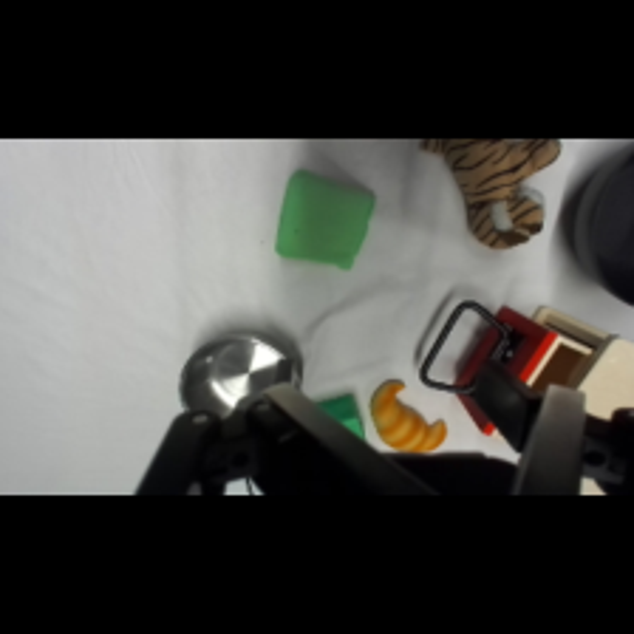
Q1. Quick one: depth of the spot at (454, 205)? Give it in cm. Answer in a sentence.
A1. In camera coordinates, the spot at (454, 205) has a depth of 36.8 cm.

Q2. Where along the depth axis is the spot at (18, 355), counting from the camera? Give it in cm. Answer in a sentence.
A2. From the viewpoint of this photo, the spot at (18, 355) is 41.6 cm away.

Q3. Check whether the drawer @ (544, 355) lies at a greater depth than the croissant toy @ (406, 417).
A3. No.

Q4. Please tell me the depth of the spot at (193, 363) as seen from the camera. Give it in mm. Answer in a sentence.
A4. In this image, the depth of the spot at (193, 363) is roughly 405 mm.

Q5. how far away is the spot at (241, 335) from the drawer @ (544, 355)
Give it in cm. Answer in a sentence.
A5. The segment joining the drawer @ (544, 355) and the spot at (241, 335) has a length of 31.4 cm.

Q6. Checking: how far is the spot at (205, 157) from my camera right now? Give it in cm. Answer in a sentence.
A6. Along the camera's viewing axis, the spot at (205, 157) is 35.0 cm out.

